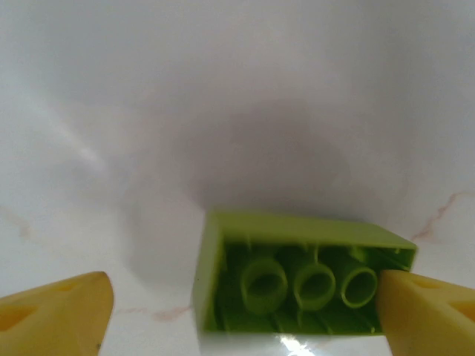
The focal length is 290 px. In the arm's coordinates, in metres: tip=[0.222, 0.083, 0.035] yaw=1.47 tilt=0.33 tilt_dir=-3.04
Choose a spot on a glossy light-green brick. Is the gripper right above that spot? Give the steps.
Glossy light-green brick: pixel (304, 278)
Going straight down, the gripper lands at: (242, 286)
Error right in the picture ≈ 0.020 m
Error up in the picture ≈ 0.004 m
Picture right, in the arm's axes = (cos(yaw), sin(yaw)) = (cos(1.47), sin(1.47)) = (0.101, 0.995)
Picture up, in the arm's axes = (-sin(yaw), cos(yaw)) = (-0.995, 0.101)
Move = error right * picture right + error up * picture up = 0.020 * (0.101, 0.995) + 0.004 * (-0.995, 0.101) = (-0.002, 0.020) m
Target = tip + move = (0.222, 0.083) + (-0.002, 0.020) = (0.220, 0.103) m
Distance to move = sqrt((-0.002)^2 + 0.020^2) = 0.02010 m
Lined up (within 0.02 m)? 0.02010 >= 0.02, so no
